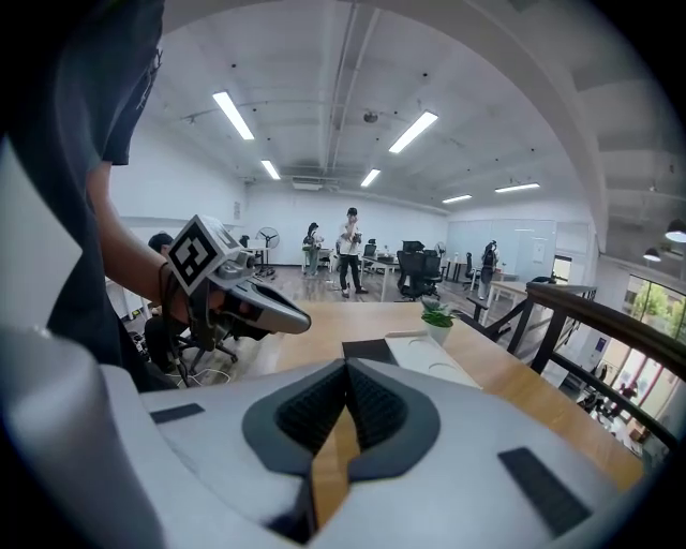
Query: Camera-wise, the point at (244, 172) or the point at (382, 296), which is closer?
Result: the point at (382, 296)
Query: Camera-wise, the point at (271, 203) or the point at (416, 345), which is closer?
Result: the point at (416, 345)
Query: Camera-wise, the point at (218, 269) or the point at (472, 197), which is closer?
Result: the point at (218, 269)
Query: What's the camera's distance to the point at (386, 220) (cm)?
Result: approximately 559 cm
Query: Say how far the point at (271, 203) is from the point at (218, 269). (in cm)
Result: approximately 600 cm
